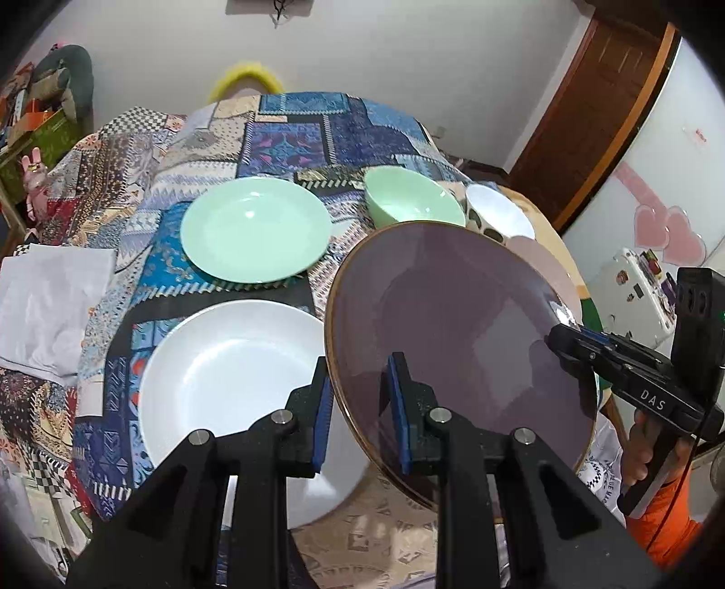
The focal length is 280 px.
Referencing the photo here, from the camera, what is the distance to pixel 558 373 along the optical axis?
0.154m

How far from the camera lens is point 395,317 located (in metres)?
0.143

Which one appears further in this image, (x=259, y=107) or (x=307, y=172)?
(x=259, y=107)

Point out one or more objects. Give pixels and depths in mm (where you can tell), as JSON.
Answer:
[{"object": "mint plate", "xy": [256, 229], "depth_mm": 318}, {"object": "door", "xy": [589, 104]}, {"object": "fridge", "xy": [671, 190]}, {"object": "white plate", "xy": [227, 376], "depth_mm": 207}, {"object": "large purple plate", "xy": [458, 345], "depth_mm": 150}, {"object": "patchwork cloth", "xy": [295, 136], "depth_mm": 605}]

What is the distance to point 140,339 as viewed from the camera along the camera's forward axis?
205 millimetres

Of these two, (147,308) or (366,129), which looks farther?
(366,129)

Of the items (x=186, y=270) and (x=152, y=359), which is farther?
(x=186, y=270)

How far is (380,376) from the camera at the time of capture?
0.394 feet

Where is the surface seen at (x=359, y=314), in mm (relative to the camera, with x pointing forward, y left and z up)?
(133, 2, -11)

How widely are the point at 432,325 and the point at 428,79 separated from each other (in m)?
1.793

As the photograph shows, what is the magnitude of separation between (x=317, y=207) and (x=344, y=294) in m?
0.249

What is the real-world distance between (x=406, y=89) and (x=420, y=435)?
1.819 m

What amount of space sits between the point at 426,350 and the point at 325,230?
231mm

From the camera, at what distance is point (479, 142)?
6.066ft

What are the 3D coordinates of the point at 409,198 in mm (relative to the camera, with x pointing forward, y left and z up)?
(393, -69, 139)

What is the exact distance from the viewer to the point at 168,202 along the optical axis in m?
0.408

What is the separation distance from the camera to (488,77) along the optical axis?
133.2 centimetres

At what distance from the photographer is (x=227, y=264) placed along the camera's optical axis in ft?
0.899
